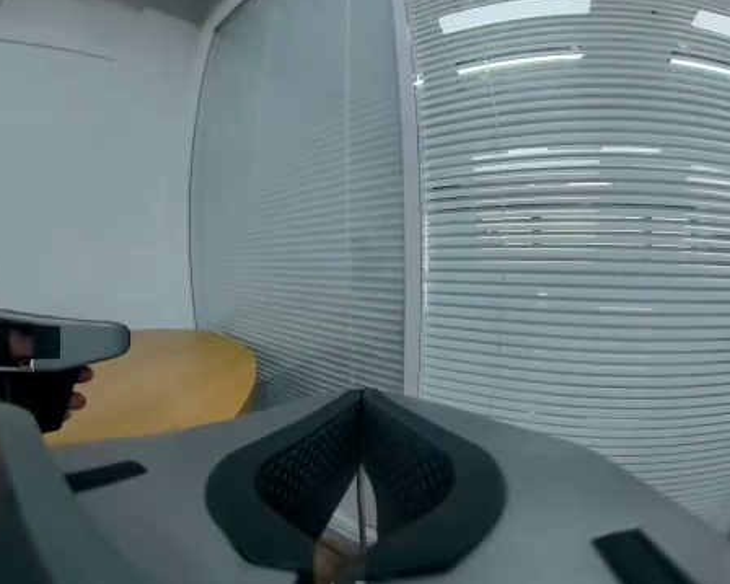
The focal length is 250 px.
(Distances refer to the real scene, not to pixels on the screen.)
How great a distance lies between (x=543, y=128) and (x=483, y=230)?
0.704 ft

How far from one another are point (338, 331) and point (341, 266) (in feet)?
0.545

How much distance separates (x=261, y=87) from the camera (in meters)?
0.653

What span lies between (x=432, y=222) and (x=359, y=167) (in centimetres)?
21.8

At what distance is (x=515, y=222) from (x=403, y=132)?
10.98 inches

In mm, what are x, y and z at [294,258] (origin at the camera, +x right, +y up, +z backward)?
(-196, 92, -667)

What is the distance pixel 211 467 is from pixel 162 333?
112.0 centimetres

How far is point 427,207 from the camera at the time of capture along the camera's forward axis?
0.452 metres

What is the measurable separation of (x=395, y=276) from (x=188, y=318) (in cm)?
107.7

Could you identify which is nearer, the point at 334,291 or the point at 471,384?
the point at 471,384

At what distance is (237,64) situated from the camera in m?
0.714

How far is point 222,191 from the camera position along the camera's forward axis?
0.821 metres

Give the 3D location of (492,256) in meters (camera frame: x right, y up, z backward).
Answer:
(0.226, 0.060, -0.407)

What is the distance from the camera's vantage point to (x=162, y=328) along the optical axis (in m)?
0.904

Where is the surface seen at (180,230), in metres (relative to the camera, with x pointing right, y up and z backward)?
(-0.875, 0.279, -0.992)

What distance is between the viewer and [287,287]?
69.7 cm

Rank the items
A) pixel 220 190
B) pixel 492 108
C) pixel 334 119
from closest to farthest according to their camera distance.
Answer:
pixel 492 108, pixel 334 119, pixel 220 190

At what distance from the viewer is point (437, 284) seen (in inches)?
18.37

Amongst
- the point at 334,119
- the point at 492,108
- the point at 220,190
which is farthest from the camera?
the point at 220,190

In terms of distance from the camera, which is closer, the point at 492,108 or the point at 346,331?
the point at 492,108

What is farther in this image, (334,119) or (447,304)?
(334,119)

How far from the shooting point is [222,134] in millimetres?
792

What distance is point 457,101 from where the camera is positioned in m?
0.384
